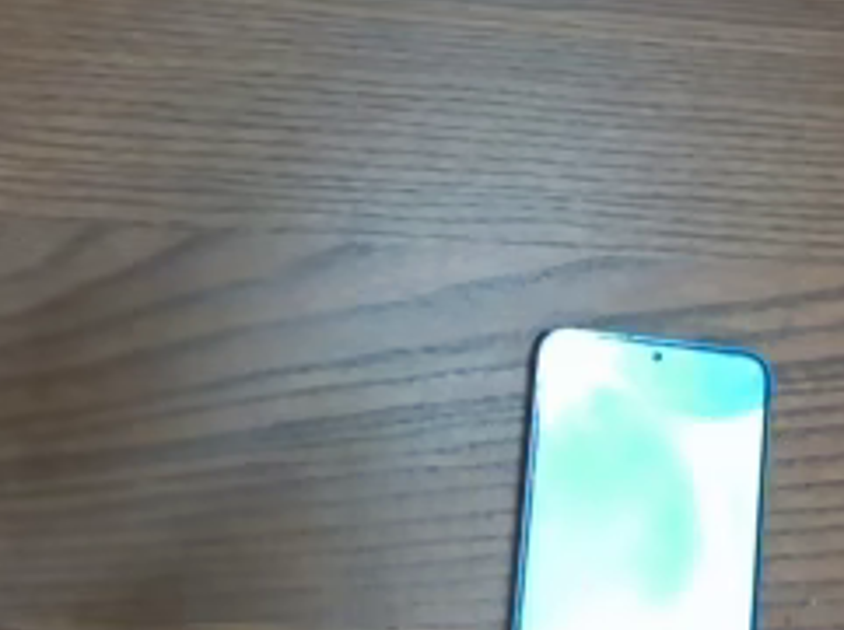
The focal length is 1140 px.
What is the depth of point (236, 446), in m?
0.349
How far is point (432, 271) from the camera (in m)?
0.363
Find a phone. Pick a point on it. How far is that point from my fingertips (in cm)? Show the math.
Where the fingertips would meet: at (349, 619), depth ≈ 9.5 cm
Phone: at (649, 407), depth ≈ 35.4 cm
Forward = object depth - fingertip depth = 35.4 - 9.5 = 25.9 cm
Right of the fingertips ≈ 9.1 cm
Down from the fingertips ≈ 2.6 cm
Distance = √(forward² + right² + down²) = √(25.9² + 9.1² + 2.6²) = 27.6 cm
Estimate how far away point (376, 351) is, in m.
0.358
